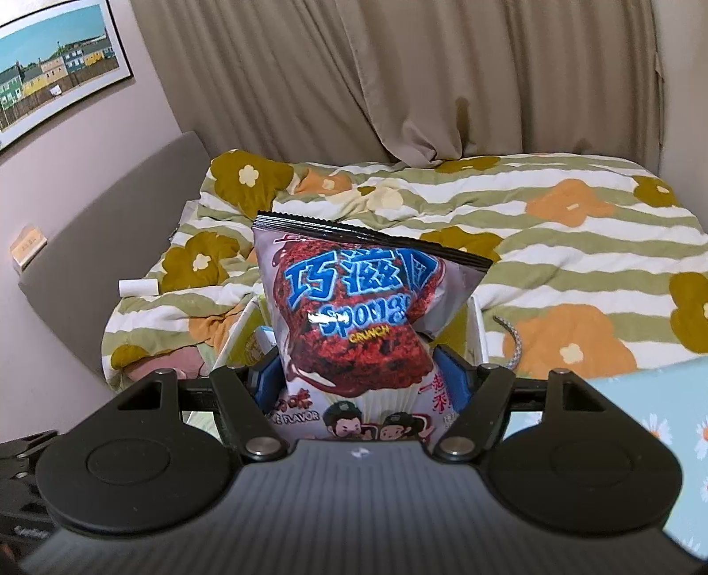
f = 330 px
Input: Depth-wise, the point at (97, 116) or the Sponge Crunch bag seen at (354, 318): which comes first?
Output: The Sponge Crunch bag seen at (354, 318) is nearer.
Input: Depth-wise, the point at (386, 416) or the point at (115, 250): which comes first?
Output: The point at (386, 416) is nearer.
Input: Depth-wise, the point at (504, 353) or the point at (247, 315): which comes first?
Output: The point at (247, 315) is nearer.
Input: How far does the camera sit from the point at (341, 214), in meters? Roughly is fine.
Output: 1.02 meters or so.
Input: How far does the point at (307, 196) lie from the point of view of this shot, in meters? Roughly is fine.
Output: 1.06 meters, roughly.
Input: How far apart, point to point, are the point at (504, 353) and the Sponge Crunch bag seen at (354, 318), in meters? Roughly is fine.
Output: Looks like 0.54 meters.
